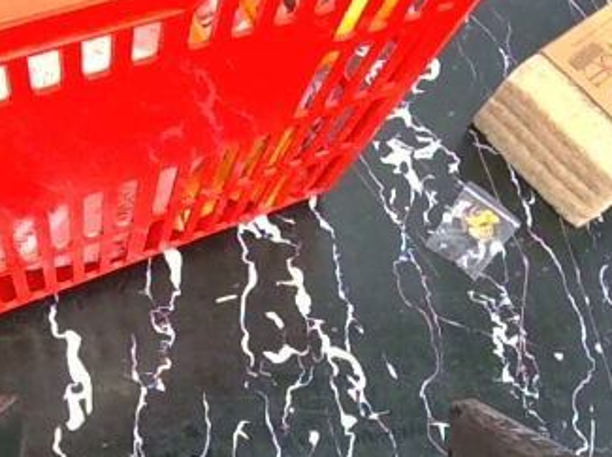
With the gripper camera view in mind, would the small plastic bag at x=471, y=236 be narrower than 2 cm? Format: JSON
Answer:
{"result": false}
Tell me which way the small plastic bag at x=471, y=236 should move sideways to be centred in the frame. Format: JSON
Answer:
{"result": "left"}
